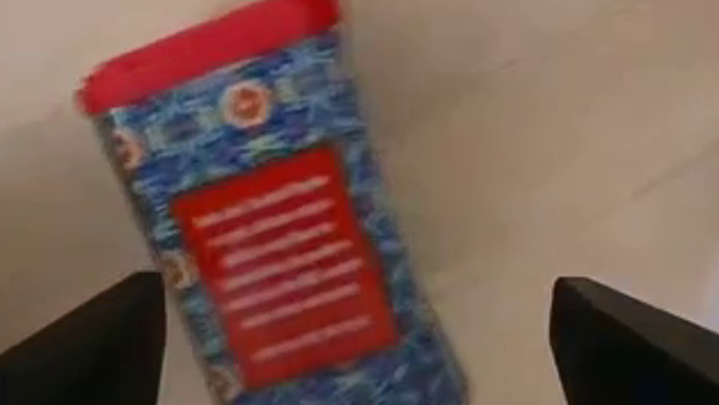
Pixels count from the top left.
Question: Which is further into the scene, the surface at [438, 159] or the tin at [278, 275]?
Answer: The surface at [438, 159]

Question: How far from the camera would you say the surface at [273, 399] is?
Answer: About 14.8 centimetres

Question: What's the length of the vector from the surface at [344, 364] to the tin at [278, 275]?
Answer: About 2.3 centimetres

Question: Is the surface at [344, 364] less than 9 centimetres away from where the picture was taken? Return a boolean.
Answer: False

